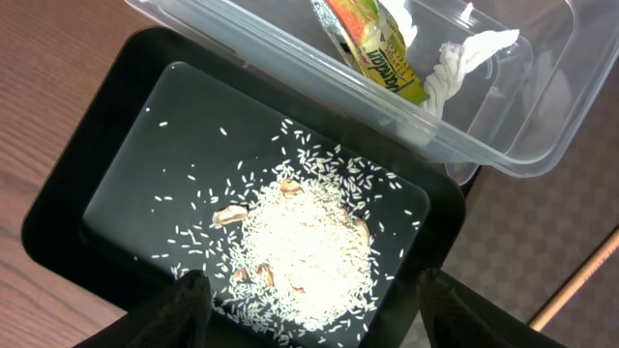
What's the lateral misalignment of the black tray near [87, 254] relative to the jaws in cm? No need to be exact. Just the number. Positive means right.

-18

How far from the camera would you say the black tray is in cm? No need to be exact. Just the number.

25

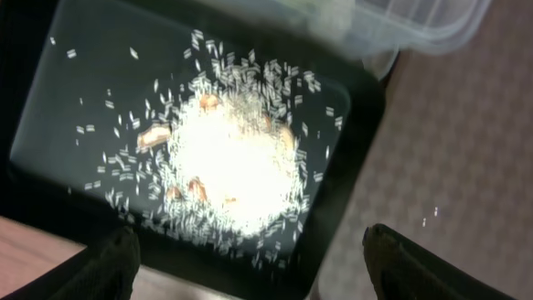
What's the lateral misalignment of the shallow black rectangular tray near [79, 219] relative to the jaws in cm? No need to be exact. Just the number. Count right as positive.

-14

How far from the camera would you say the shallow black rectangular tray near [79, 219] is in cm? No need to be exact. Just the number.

24

